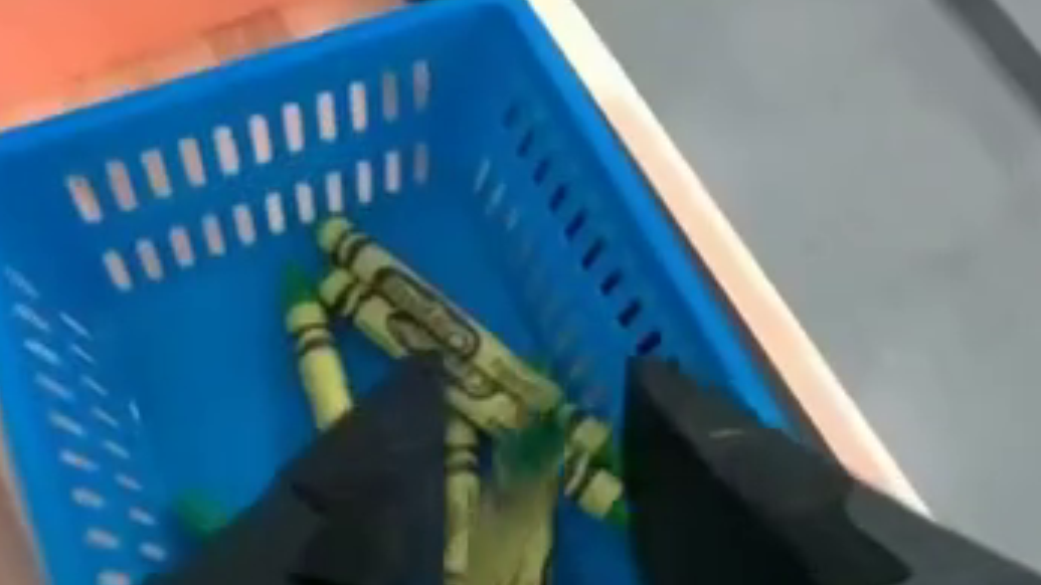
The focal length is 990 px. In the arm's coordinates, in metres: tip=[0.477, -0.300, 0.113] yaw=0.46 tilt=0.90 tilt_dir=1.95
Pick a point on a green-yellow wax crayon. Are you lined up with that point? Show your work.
Green-yellow wax crayon: pixel (484, 550)
Where the gripper would land if lowered vertically: (472, 581)
Offset right in the image ≈ 0.002 m
Offset up in the image ≈ 0.006 m
Image right, in the arm's axes = (cos(yaw), sin(yaw)) = (cos(0.46), sin(0.46)) = (0.896, 0.444)
Image up, in the arm's axes = (-sin(yaw), cos(yaw)) = (-0.444, 0.896)
Move = offset right × image right + offset up × image up = 0.002 × (0.896, 0.444) + 0.006 × (-0.444, 0.896) = (-0.001, 0.006) m
Goal = tip + move = (0.477, -0.300) + (-0.001, 0.006) = (0.476, -0.294) m
Length of the move = √((-0.001)² + 0.006²) = 0.006 m
Lined up (within 0.02 m)? 0.006 < 0.02, so yes
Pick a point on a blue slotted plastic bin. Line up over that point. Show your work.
Blue slotted plastic bin: pixel (76, 278)
Where the gripper would land if lowered vertically: (472, 581)
Offset right in the image ≈ -0.082 m
Offset up in the image ≈ 0.055 m
Image right, in the arm's axes = (cos(yaw), sin(yaw)) = (cos(0.46), sin(0.46)) = (0.896, 0.444)
Image up, in the arm's axes = (-sin(yaw), cos(yaw)) = (-0.444, 0.896)
Move = offset right × image right + offset up × image up = -0.082 × (0.896, 0.444) + 0.055 × (-0.444, 0.896) = (-0.098, 0.013) m
Goal = tip + move = (0.477, -0.300) + (-0.098, 0.013) = (0.379, -0.287) m
Length of the move = √((-0.098)² + 0.013²) = 0.099 m
Lined up before the move (within 0.02 m)? 0.099 ≥ 0.02, so no
